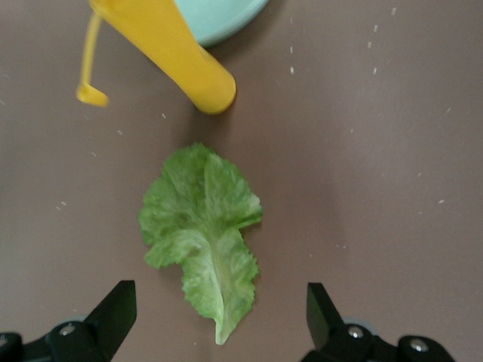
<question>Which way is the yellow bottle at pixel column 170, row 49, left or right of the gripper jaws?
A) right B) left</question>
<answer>B</answer>
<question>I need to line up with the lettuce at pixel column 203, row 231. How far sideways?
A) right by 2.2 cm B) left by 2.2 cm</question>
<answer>B</answer>
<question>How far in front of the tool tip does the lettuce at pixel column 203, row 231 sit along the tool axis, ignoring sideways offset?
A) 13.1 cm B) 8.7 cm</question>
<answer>B</answer>
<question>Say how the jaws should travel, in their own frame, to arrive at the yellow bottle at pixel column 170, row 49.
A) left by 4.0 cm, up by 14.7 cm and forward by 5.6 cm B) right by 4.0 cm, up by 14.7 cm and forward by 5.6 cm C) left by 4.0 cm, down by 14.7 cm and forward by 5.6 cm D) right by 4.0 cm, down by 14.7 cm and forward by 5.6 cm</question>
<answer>A</answer>
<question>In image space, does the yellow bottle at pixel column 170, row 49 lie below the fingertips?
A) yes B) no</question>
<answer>B</answer>
